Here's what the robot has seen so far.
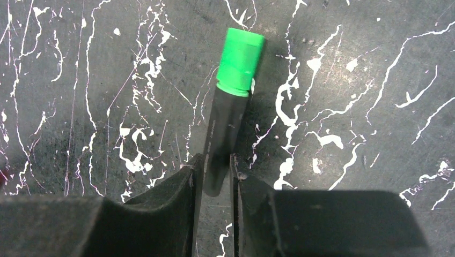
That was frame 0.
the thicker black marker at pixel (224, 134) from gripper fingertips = 0.7 inches.
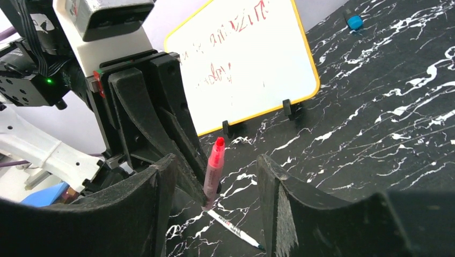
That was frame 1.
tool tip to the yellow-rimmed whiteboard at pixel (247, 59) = 14.6 inches.
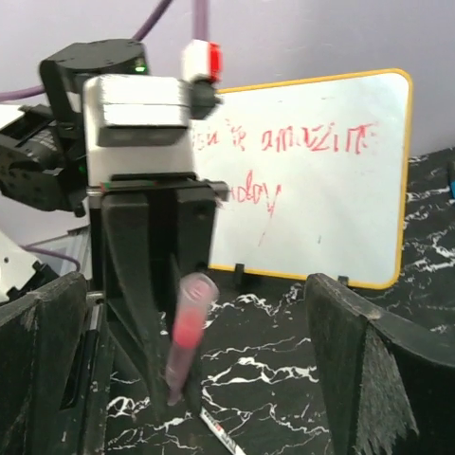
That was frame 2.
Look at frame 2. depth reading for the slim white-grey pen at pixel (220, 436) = 17.7 inches.
